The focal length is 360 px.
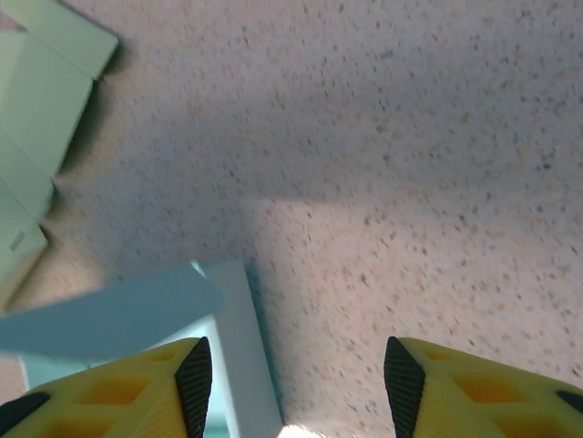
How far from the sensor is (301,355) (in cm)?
20.4

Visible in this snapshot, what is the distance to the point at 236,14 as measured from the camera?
25.7 cm

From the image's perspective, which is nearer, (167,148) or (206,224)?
(206,224)

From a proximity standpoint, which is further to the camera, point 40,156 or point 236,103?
point 40,156

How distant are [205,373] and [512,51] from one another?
201mm

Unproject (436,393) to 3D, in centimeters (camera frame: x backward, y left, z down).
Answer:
(-6.2, -2.5, 3.0)

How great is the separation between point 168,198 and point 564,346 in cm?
24.7

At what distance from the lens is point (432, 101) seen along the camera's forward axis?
0.626 feet

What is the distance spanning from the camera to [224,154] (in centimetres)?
24.6

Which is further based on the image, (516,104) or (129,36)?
(129,36)

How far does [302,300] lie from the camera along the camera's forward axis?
208 millimetres

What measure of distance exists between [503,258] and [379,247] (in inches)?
2.32

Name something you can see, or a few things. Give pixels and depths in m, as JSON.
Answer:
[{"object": "box wall", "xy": [240, 347], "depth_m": 0.191}]

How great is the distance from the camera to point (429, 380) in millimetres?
66

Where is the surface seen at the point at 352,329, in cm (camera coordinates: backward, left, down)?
(-19.4, -3.3, 5.8)

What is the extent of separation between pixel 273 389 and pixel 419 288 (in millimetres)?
103

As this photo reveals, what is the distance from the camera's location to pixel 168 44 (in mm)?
284

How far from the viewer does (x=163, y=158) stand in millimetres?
270
